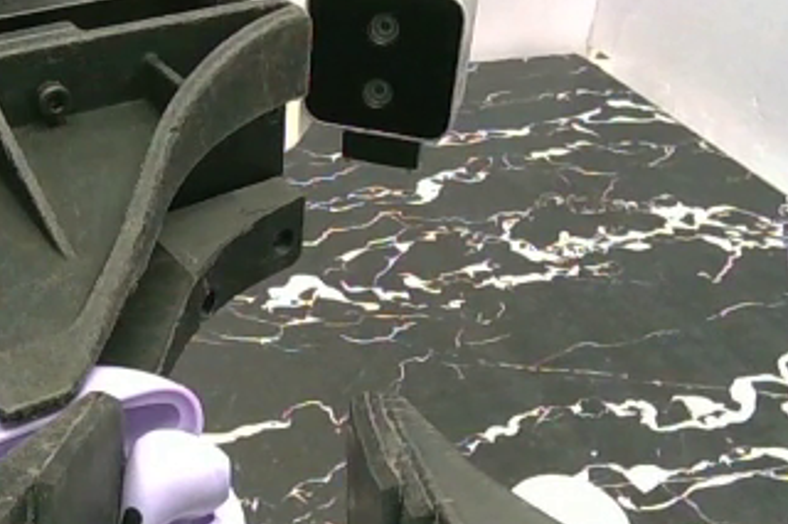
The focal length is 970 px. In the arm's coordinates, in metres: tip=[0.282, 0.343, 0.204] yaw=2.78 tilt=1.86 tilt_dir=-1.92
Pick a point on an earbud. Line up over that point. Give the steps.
Earbud: at (166, 493)
Spot straight below the gripper: (228, 468)
Offset right in the image ≈ -0.009 m
Offset up in the image ≈ -0.007 m
Image right, in the arm's axes = (cos(yaw), sin(yaw)) = (cos(2.78), sin(2.78)) = (-0.935, 0.354)
Image up, in the arm's axes = (-sin(yaw), cos(yaw)) = (-0.354, -0.935)
Move = offset right * image right + offset up * image up = -0.009 * (-0.935, 0.354) + (-0.007) * (-0.354, -0.935) = (0.011, 0.003) m
Goal = tip + move = (0.282, 0.343) + (0.011, 0.003) = (0.293, 0.346) m
Length of the move = sqrt(0.011^2 + 0.003^2) = 0.011 m
Lined up before the move (within 0.02 m)? 0.011 < 0.02, so yes
